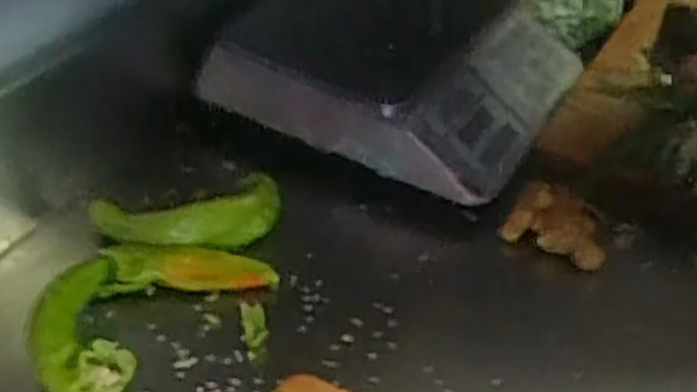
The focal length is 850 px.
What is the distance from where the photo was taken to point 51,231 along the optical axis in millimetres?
911

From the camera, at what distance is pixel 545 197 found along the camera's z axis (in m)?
0.855

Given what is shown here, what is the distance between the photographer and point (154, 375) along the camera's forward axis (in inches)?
26.75

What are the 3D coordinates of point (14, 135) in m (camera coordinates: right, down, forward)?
(-0.412, -0.075, 1.054)

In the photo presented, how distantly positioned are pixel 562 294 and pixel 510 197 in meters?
0.112

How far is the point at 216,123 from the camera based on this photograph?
949mm

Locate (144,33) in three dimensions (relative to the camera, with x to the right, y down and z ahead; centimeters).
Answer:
(-22.1, -17.5, 92.6)

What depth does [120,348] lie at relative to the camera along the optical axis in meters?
0.657

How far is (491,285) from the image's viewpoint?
841 millimetres

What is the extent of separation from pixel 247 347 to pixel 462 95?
0.369 meters

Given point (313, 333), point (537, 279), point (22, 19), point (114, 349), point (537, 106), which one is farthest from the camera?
point (537, 106)

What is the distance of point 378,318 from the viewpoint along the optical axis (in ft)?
2.544

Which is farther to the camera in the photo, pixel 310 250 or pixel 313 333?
pixel 310 250

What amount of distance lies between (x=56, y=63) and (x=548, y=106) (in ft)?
1.934

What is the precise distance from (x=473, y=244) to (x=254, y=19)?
30.9cm

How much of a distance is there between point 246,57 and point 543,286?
390mm

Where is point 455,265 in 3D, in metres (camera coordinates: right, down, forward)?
(0.107, 0.069, 0.842)

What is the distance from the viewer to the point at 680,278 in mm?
851

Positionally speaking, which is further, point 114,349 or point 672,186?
point 672,186

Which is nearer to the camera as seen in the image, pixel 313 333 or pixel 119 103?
pixel 313 333

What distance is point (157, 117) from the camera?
1010 mm

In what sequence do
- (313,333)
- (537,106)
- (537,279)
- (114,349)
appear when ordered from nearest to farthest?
(114,349)
(313,333)
(537,279)
(537,106)

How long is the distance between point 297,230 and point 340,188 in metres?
0.072
